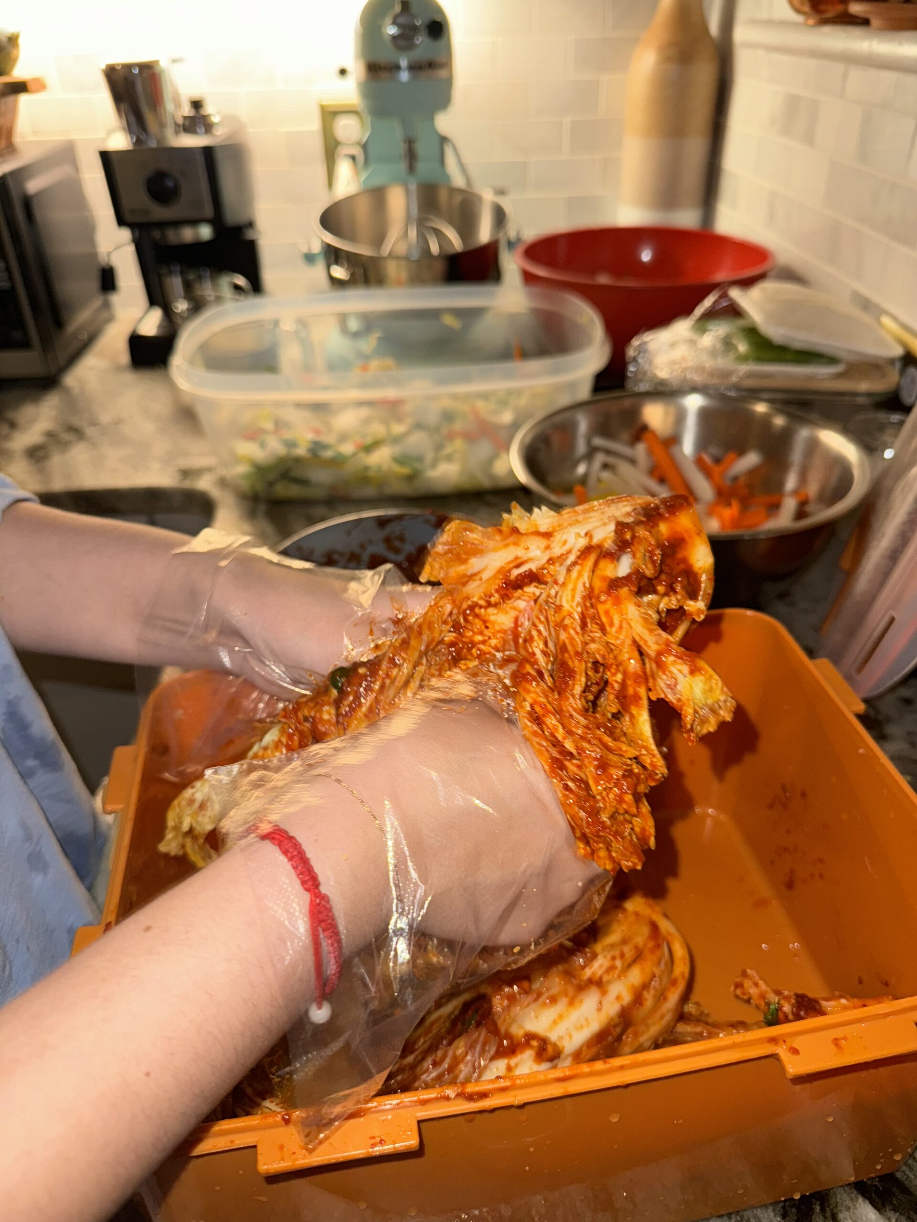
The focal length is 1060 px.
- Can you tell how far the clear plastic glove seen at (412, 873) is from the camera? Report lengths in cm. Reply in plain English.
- 44.8cm.
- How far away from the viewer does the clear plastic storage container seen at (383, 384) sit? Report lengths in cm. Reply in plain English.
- It's about 77.6cm away.
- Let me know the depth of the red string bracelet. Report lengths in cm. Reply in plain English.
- 41.9cm or so.
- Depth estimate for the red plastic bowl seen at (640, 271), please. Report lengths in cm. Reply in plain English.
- Close to 110.1cm.
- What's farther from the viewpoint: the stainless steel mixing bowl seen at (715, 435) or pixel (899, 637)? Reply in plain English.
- The stainless steel mixing bowl seen at (715, 435).
